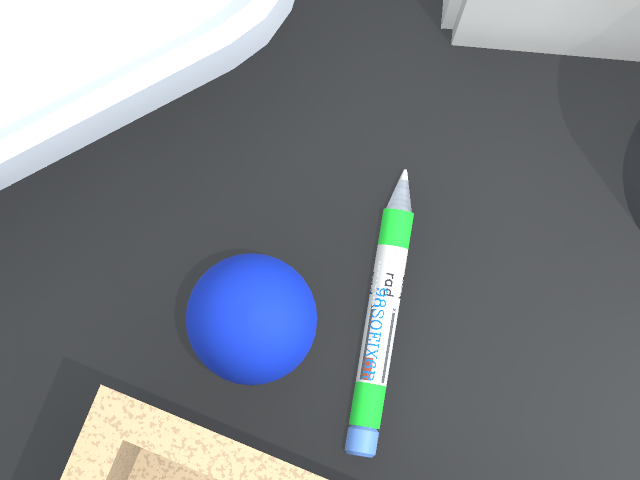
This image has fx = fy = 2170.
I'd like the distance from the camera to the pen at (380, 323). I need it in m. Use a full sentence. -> In camera coordinates, the pen at (380, 323) has a depth of 0.633 m.
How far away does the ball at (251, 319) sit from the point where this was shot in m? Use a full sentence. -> Along the camera's viewing axis, the ball at (251, 319) is 0.604 m out.
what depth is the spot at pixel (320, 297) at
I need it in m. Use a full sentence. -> By my estimate, the spot at pixel (320, 297) is 0.642 m from the camera.
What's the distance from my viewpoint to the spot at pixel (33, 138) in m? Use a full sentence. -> The camera sees the spot at pixel (33, 138) at a depth of 0.609 m.
